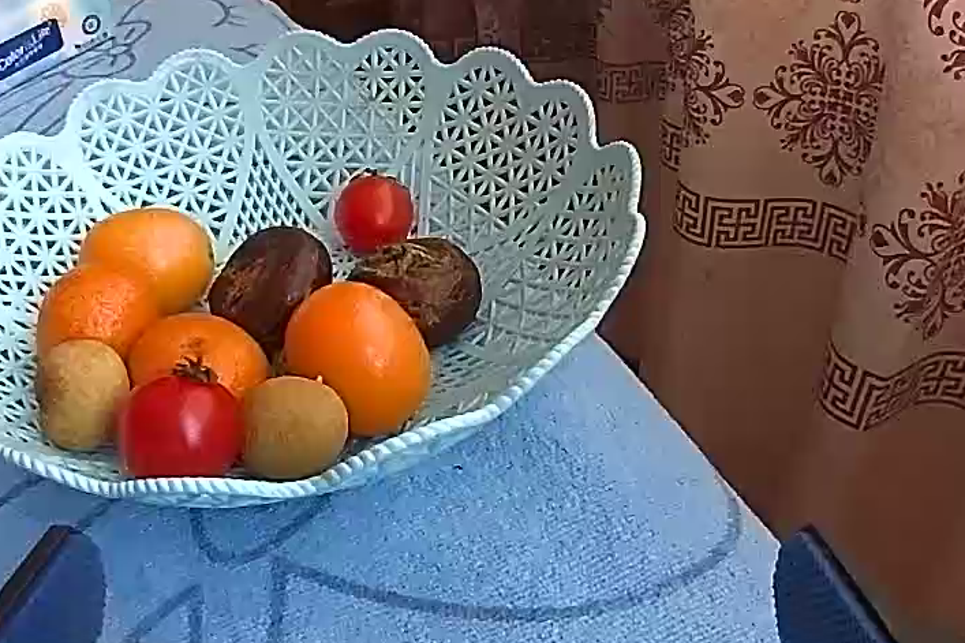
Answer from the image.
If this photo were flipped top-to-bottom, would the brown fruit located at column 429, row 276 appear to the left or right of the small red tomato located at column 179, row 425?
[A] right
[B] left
[A] right

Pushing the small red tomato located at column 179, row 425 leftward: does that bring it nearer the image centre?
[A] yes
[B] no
[B] no

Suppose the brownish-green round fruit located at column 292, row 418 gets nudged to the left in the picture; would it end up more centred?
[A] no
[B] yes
[A] no

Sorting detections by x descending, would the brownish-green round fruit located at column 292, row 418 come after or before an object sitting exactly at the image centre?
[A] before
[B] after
[B] after

